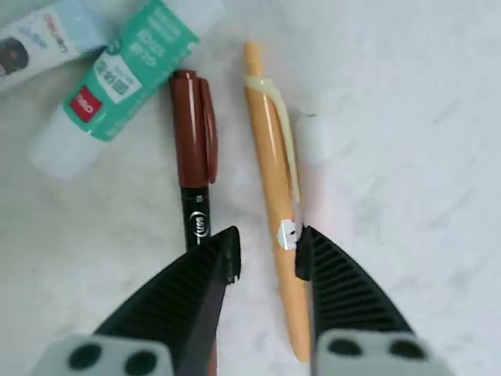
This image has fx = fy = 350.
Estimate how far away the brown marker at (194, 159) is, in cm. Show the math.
True size ≈ 1.5 cm
Endpoints: (177, 161), (217, 157)
Size in pixels = √((217 - 177)² + (161 - 157)²) = 40 px
Distance from the camera = focal length × true size / size in pixels = 350 × 1.5 / 40 = 13.1 cm
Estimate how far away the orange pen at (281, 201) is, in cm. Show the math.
True size ≈ 1.5 cm
Endpoints: (266, 204), (300, 198)
Size in pixels = √((300 - 266)² + (204 - 198)²) = 35 px
Distance from the camera = focal length × true size / size in pixels = 350 × 1.5 / 35 = 15.0 cm
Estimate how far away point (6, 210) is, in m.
0.151
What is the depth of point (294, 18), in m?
0.127
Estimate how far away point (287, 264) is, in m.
0.158
